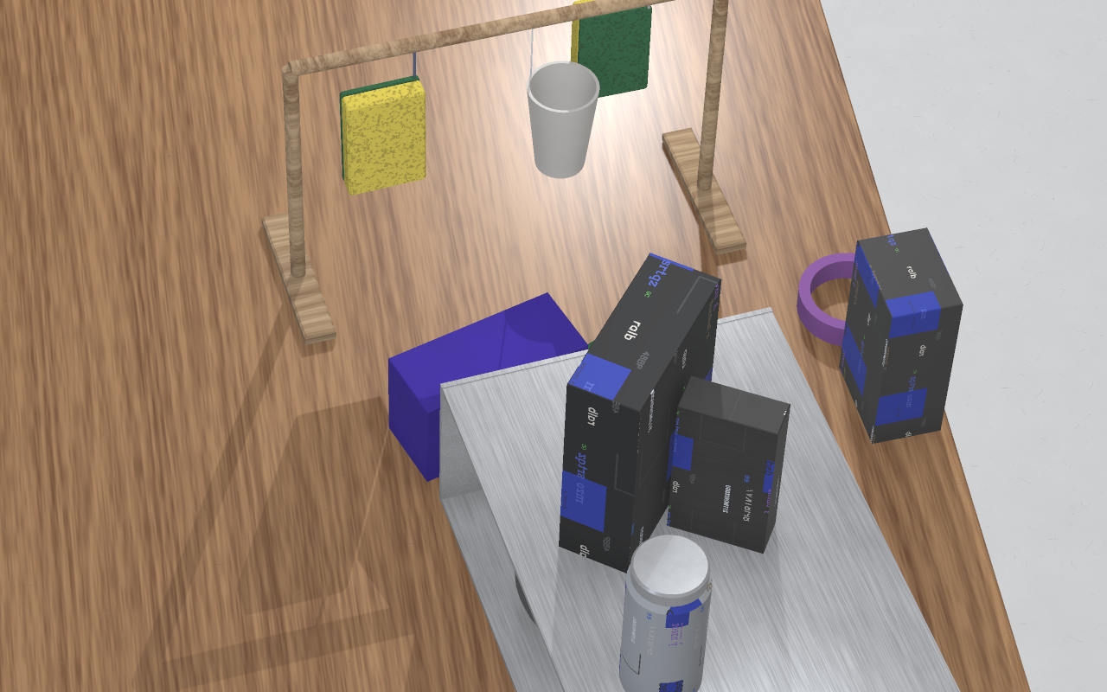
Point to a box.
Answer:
(727, 464)

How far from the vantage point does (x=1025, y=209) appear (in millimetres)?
4426

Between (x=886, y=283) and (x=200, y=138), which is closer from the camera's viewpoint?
(x=886, y=283)

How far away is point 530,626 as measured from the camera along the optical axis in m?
2.945

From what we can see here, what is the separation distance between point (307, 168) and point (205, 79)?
0.525 feet

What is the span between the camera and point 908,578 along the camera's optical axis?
299.8cm

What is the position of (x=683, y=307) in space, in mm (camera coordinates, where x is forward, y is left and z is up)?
(2708, -103, 31)

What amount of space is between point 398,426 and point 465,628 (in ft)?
0.714

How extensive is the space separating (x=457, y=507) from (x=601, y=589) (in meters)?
0.281

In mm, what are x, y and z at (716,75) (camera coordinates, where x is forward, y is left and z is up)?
(3164, -151, 251)

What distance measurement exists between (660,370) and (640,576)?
0.553ft

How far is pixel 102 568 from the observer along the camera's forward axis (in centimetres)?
297.8

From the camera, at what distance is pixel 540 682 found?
2.907m

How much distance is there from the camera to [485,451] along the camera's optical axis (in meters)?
2.873

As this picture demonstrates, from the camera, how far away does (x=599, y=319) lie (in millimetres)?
3185

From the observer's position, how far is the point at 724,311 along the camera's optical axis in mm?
3196

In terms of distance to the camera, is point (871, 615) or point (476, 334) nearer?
point (871, 615)

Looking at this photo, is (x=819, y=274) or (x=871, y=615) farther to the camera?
(x=819, y=274)
